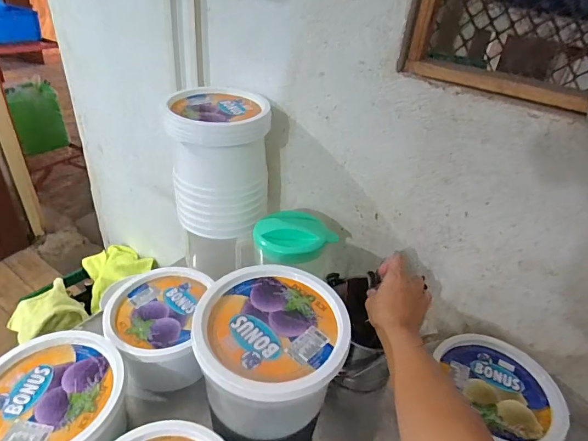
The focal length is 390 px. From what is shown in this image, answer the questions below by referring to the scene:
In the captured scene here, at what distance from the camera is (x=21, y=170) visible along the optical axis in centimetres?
207.7

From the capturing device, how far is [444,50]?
22.22 inches

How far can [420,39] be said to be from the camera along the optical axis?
52.6 centimetres

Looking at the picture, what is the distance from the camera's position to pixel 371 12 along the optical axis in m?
0.537

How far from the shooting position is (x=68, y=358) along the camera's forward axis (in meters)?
0.527

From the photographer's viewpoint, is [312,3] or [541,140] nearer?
[541,140]

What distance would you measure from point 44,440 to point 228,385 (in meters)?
0.243

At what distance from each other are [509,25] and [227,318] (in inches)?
20.04

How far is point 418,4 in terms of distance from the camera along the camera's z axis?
1.668ft

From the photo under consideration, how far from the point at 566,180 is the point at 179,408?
635 mm

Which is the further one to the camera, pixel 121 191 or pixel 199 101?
pixel 121 191

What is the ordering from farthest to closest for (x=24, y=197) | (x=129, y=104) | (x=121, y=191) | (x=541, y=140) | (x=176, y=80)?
(x=24, y=197) > (x=121, y=191) > (x=129, y=104) > (x=176, y=80) > (x=541, y=140)

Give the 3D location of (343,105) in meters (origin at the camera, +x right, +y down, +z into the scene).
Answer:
(0.078, -0.182, 0.623)

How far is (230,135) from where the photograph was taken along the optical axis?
0.629 meters

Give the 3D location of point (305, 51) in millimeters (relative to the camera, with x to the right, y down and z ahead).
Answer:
(18, -264, 618)

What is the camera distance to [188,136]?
0.631 metres

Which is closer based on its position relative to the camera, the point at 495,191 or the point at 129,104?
the point at 495,191

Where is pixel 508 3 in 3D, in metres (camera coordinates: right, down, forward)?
(0.270, -0.274, 0.496)

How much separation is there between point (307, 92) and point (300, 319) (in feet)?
1.254

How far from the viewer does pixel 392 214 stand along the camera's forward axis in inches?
26.03

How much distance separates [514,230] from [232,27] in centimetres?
55.9

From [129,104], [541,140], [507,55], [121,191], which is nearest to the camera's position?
[541,140]

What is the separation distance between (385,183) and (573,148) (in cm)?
25.4
